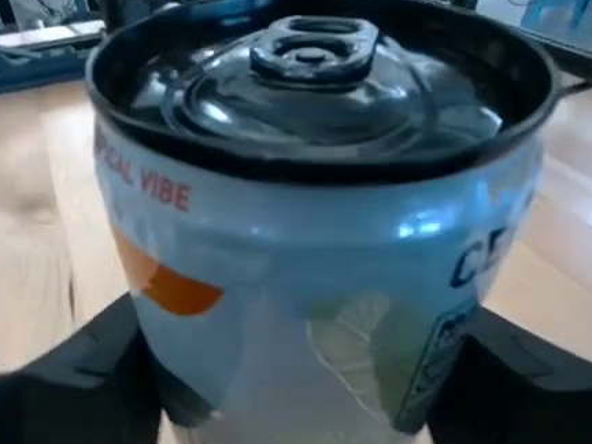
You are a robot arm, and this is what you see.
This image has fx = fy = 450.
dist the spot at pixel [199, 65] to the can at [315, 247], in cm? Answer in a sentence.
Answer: The actual distance between the spot at pixel [199, 65] and the can at [315, 247] is close to 4.2 cm.
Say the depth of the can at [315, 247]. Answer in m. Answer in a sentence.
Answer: The camera is separated from the can at [315, 247] by 0.051 m.
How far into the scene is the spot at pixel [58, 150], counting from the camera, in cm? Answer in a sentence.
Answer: The camera sees the spot at pixel [58, 150] at a depth of 34.5 cm.
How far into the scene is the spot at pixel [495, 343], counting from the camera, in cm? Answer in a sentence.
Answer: The distance from the camera to the spot at pixel [495, 343] is 7.4 cm.
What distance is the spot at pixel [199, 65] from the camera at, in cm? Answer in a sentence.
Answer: The distance between the lens and the spot at pixel [199, 65] is 7.4 cm.
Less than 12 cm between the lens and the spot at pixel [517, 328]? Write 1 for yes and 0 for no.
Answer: 1
